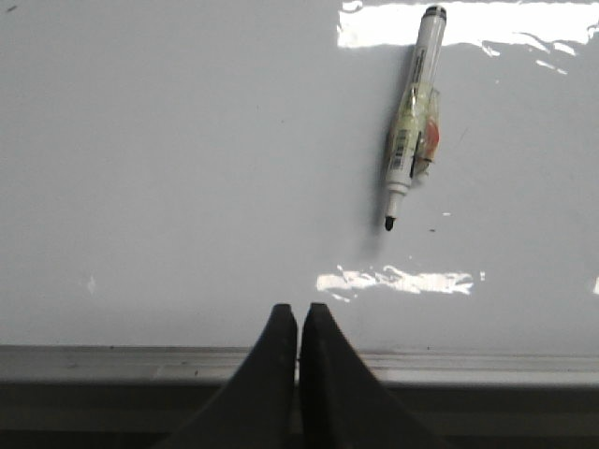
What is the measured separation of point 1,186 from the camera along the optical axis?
26.6 centimetres

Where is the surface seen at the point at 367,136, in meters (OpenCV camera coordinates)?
(0.042, -0.043, 0.285)

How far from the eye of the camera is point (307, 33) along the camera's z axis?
29.9 cm

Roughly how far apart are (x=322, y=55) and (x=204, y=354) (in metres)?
0.19

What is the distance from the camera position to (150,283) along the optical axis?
261 mm

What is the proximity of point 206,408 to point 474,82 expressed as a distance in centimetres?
27.9

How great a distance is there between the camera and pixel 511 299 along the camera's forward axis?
0.27 metres

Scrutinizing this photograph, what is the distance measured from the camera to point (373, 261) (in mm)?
272

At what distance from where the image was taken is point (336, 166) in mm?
280

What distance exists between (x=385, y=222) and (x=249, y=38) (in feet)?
0.48

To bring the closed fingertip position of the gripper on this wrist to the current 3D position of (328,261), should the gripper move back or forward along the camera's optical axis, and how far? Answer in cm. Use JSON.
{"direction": "forward", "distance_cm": 15.4}

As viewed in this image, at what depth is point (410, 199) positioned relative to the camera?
0.914ft

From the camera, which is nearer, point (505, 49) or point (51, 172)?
point (51, 172)

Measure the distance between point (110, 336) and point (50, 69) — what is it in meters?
0.17

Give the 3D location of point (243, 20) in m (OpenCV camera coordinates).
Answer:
(-0.036, -0.120, 0.299)

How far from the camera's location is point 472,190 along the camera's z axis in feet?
0.92

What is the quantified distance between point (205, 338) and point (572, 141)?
251mm

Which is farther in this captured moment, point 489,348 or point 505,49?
point 505,49

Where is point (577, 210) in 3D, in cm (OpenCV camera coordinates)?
(16.8, 0.3, 28.2)

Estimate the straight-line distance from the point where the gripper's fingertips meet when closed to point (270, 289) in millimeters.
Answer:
150

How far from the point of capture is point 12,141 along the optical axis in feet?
0.89

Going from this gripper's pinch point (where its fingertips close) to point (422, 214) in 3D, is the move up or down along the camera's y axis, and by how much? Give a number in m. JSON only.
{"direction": "up", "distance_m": 0.028}

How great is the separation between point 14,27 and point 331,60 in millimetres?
199

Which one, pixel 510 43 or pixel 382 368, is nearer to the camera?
pixel 382 368

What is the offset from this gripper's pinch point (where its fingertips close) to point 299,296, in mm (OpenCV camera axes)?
(0, 19, 149)
